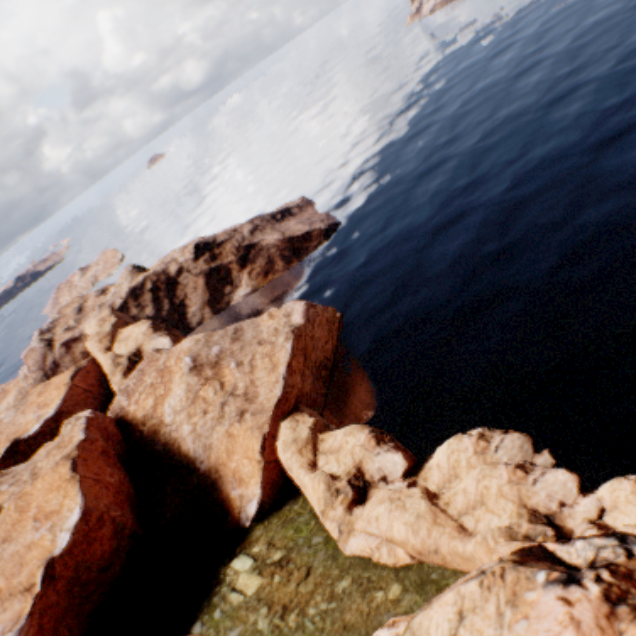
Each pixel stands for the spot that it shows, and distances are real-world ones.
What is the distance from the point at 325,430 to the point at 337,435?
223 cm

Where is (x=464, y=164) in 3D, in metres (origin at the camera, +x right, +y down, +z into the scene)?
(21.13, -21.06, 78.78)

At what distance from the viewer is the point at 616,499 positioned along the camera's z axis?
2641 cm

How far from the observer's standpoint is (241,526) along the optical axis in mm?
41958

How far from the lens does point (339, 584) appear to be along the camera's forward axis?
103ft

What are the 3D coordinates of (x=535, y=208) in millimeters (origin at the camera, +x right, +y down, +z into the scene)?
(23724, -11454, 58683)

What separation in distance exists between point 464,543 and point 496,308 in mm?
26173

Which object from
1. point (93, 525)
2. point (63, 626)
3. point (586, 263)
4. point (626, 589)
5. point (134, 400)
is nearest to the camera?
point (626, 589)

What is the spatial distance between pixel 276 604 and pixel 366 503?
8595mm

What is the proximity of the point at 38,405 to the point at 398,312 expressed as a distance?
157 ft

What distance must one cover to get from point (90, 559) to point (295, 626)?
1743 cm

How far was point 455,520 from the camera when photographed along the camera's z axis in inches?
1177

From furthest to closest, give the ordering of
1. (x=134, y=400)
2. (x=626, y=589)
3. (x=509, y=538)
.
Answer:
(x=134, y=400), (x=509, y=538), (x=626, y=589)

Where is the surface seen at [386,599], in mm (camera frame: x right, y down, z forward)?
(3938, 16072, 28594)

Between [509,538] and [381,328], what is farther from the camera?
[381,328]

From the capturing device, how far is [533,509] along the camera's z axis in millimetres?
27958

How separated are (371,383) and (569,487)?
79.5 feet

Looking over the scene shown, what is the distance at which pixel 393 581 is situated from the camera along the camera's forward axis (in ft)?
97.4

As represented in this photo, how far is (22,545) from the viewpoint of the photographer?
1584 inches

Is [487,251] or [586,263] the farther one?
[487,251]

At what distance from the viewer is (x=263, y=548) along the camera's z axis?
1506 inches

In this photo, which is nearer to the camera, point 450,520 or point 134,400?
point 450,520

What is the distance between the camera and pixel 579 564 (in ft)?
68.6
